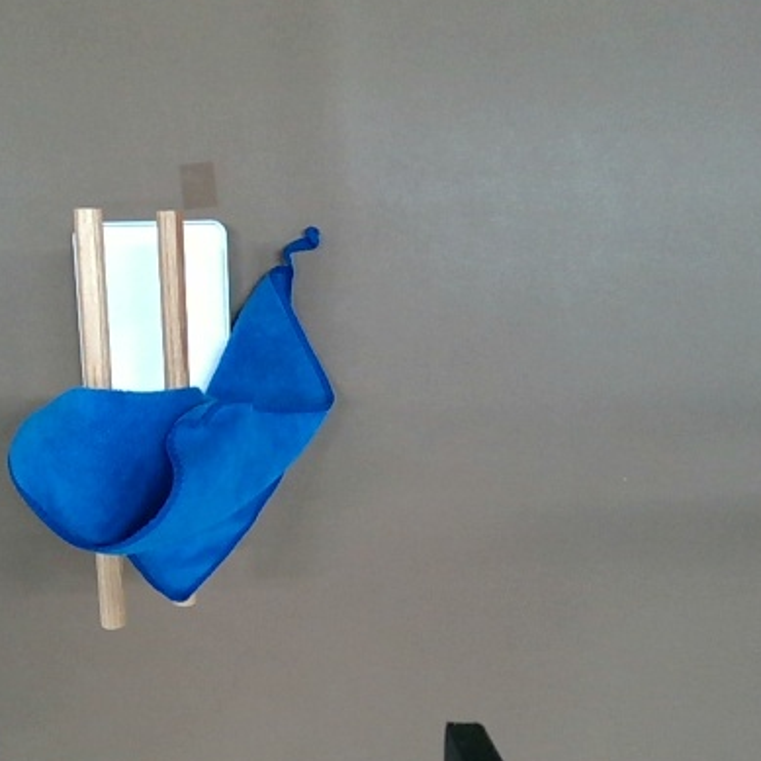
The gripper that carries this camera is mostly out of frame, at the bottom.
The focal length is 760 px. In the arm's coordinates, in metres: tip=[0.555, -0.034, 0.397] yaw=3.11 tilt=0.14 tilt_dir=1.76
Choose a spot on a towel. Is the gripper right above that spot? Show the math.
Towel: pixel (155, 478)
Spot straight below the gripper: (239, 445)
Error right in the image: about -0.048 m
Error up in the image: about -0.012 m
Image right, in the arm's axes = (cos(yaw), sin(yaw)) = (cos(3.11), sin(3.11)) = (-1.000, 0.032)
Image up, in the arm's axes = (-sin(yaw), cos(yaw)) = (-0.032, -1.000)
Move = error right * image right + error up * image up = -0.048 * (-1.000, 0.032) + (-0.012) * (-0.032, -1.000) = (0.048, 0.010) m
Target = tip + move = (0.555, -0.034) + (0.048, 0.010) = (0.603, -0.024) m
Length of the move = sqrt(0.048^2 + 0.010^2) = 0.049 m
Lined up (within 0.02 m)? 0.049 >= 0.02, so no
